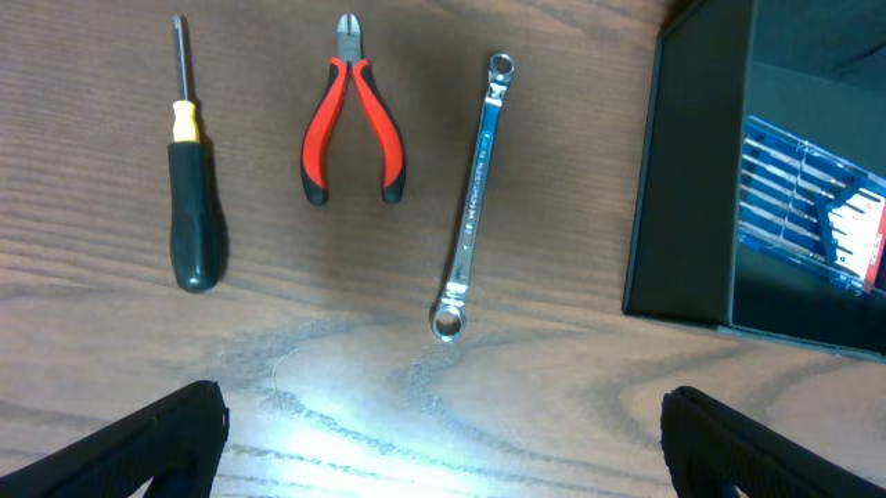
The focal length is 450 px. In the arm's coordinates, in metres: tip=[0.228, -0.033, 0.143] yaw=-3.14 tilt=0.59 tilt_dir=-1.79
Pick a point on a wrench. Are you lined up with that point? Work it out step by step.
Wrench: at (450, 318)
Where the gripper would land: (402, 343)
Error right in the image ≈ 0.026 m
Error up in the image ≈ 0.013 m
Image right, in the arm's axes = (cos(yaw), sin(yaw)) = (cos(-3.14), sin(-3.14)) = (-1.000, -0.002)
Image up, in the arm's axes = (-sin(yaw), cos(yaw)) = (0.002, -1.000)
Move = error right * image right + error up * image up = 0.026 * (-1.000, -0.002) + 0.013 * (0.002, -1.000) = (-0.026, -0.013) m
Goal = tip + move = (0.228, -0.033) + (-0.026, -0.013) = (0.202, -0.046) m
Distance to move = sqrt((-0.026)^2 + (-0.013)^2) = 0.029 m
Lined up (within 0.02 m)? 0.029 >= 0.02, so no
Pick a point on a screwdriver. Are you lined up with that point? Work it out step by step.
Screwdriver: at (195, 234)
Where the gripper would land: (402, 343)
Error right in the image ≈ -0.103 m
Error up in the image ≈ 0.053 m
Image right, in the arm's axes = (cos(yaw), sin(yaw)) = (cos(-3.14), sin(-3.14)) = (-1.000, -0.002)
Image up, in the arm's axes = (-sin(yaw), cos(yaw)) = (0.002, -1.000)
Move = error right * image right + error up * image up = -0.103 * (-1.000, -0.002) + 0.053 * (0.002, -1.000) = (0.103, -0.053) m
Goal = tip + move = (0.228, -0.033) + (0.103, -0.053) = (0.331, -0.086) m
Distance to move = sqrt(0.103^2 + (-0.053)^2) = 0.116 m
Lined up (within 0.02 m)? 0.116 >= 0.02, so no
